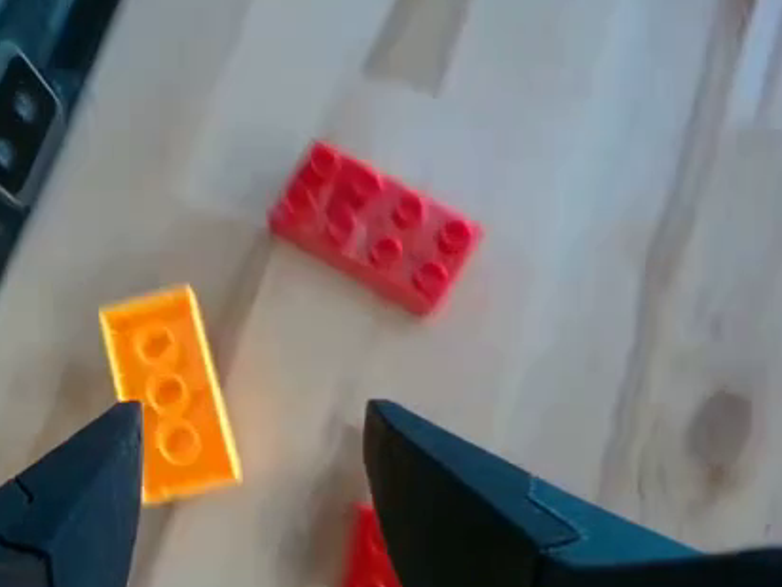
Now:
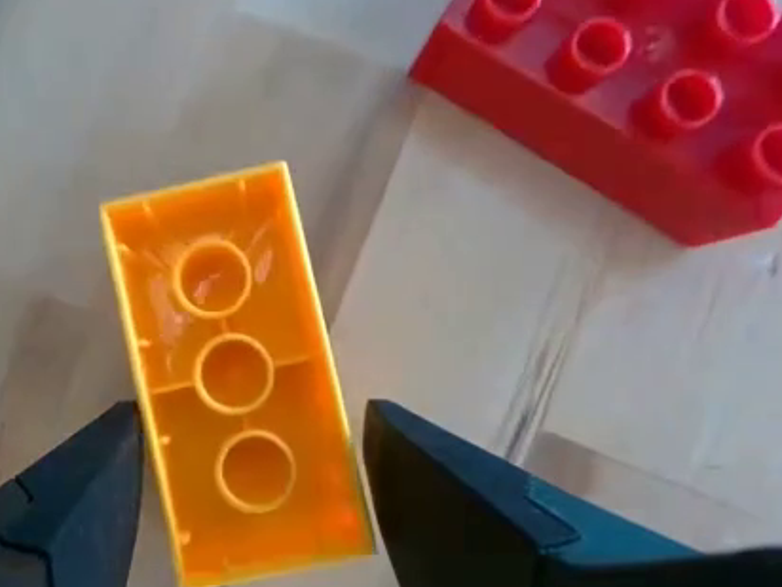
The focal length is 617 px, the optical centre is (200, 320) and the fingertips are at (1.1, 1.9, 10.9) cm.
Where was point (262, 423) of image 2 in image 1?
[183, 419]
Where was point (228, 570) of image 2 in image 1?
[167, 492]
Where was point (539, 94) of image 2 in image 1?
[325, 246]
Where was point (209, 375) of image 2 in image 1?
[157, 395]
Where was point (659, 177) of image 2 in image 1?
[390, 286]
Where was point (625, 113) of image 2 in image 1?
[366, 255]
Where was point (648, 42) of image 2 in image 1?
[369, 221]
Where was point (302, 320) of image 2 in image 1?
[200, 368]
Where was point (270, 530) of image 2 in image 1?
[188, 473]
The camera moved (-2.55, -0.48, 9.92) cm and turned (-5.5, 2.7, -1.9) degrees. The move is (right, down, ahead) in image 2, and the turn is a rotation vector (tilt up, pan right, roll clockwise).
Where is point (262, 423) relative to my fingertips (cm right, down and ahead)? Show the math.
Match in image 1: (183, 419)
Lens distortion: small
Without the rotation = (183, 419) rotated by (5.5, -2.7, 1.9) degrees = (152, 358)
Parallax in x = 152 - 262 = -110 px
Pixels from centre = 152 - 200 = -48 px
Depth = (focal length × move right - pixels from centre × move ahead) / parallax = (617 × (-2.55) - (-48) × 9.92) / (-110) = (-1573.35 - (-476.16)) / (-110) = -1097.19 / (-110) = 10.0 cm
Right of the camera = (x - centre x) × depth / focal length = (262 - 200) × 10.0 / 617 = 1.0 cm
Down from the camera = (y - centre y) × depth / focal length = (423 - 320) × 10.0 / 617 = 1.7 cm
From the fingertips = (right, down, depth) - fingertips = (1.0, 1.7, 10.0) - (1.1, 1.9, 10.9) = (-0.1, -0.2, -0.9) cm
Between the fingers? yes
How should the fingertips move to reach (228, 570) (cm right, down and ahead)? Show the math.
Match in image 1: (167, 492)
Lens distortion: small
Without the rotation = (167, 492) rotated by (5.5, -2.7, 1.9) degrees = (134, 429)
Parallax in y = 429 - 570 = -141 px
Pixels from centre = 429 - 320 = 109 px
Depth = (focal length × move down - pixels from centre × move ahead) / parallax = (617 × (-0.48) - 109 × 9.92) / (-141) = (-296.16 - 1081.28) / (-141) = -1377.44 / (-141) = 9.8 cm
Right of the camera = (x - centre x) × depth / focal length = (228 - 200) × 9.8 / 617 = 0.4 cm
Down from the camera = (y - centre y) × depth / focal length = (570 - 320) × 9.8 / 617 = 4.0 cm
From the fingertips = (right, down, depth) - fingertips = (0.4, 4.0, 9.8) - (1.1, 1.9, 10.9) = (-0.7, 2.1, -1.1) cm
Between the fingers? maybe
